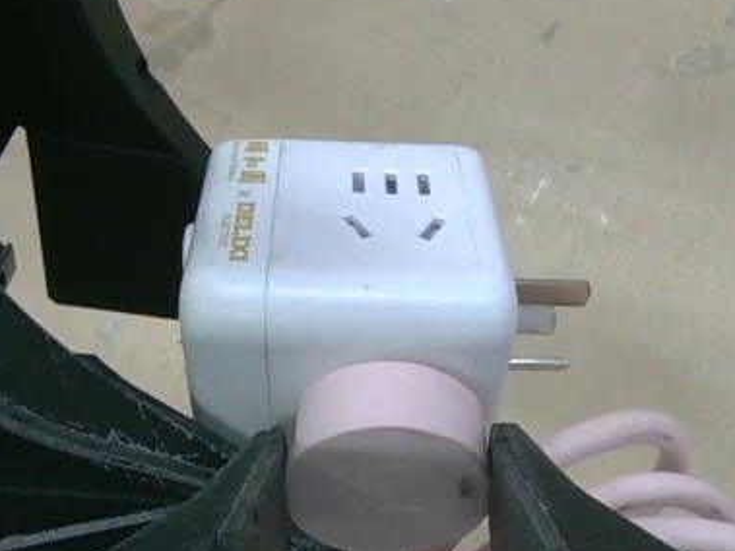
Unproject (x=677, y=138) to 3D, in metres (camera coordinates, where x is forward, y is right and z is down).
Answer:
(0.311, 0.116, -0.051)

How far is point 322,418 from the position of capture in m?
0.137

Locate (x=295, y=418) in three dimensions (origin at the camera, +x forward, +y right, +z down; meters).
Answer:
(0.150, -0.013, 0.025)

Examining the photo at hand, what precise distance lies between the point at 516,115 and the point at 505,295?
0.213 metres

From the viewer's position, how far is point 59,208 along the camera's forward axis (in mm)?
191

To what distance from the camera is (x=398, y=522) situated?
14.4 centimetres

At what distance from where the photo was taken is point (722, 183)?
299mm

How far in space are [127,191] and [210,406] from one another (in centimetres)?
6.1

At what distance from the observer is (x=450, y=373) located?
14.2 centimetres

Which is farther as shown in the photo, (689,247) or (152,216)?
(689,247)

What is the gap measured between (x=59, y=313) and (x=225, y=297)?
0.287 meters

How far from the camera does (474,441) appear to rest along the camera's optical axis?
0.135 metres

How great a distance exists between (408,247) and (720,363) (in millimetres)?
177

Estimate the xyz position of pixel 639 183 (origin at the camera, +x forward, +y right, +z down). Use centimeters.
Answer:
(31.1, 10.1, -3.4)

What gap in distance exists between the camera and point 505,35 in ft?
1.162

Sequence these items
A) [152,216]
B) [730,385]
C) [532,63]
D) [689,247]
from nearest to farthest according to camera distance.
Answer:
1. [152,216]
2. [730,385]
3. [689,247]
4. [532,63]

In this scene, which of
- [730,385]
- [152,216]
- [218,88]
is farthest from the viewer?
[218,88]

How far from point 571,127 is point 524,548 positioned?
257mm

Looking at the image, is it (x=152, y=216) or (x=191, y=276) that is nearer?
(x=191, y=276)

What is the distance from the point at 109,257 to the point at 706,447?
0.646 feet

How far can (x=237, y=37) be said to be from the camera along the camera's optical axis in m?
0.412

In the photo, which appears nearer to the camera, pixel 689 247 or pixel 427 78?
pixel 689 247

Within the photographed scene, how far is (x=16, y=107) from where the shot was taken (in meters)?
0.175
